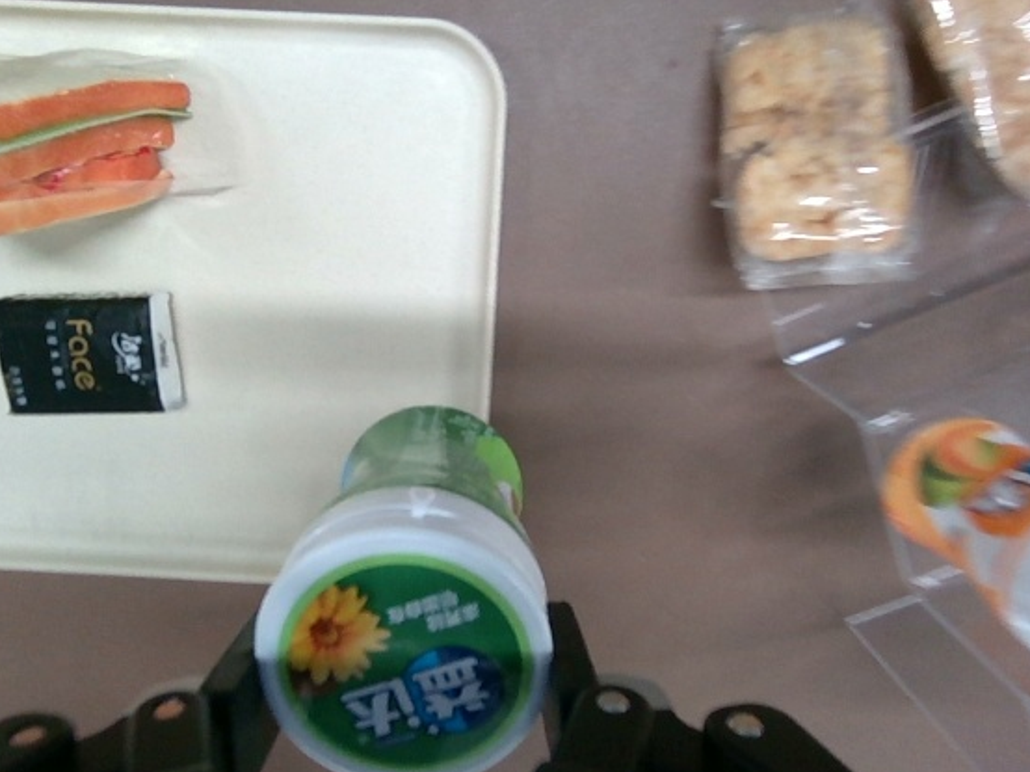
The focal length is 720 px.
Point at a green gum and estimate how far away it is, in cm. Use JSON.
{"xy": [411, 622], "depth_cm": 12.7}
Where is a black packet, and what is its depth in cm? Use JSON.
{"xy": [86, 352], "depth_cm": 31.3}
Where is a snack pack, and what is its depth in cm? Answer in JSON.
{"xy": [815, 146], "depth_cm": 27.5}
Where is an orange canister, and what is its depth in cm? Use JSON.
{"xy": [978, 514], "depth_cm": 22.2}
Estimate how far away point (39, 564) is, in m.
0.372
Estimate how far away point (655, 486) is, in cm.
36.0
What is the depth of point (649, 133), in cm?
31.6
